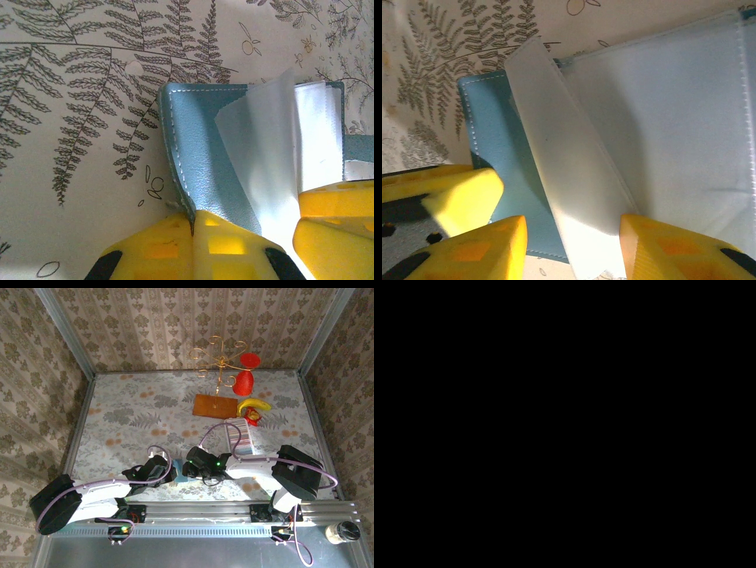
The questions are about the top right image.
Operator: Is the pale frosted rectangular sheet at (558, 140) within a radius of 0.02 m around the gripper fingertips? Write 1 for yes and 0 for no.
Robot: 0
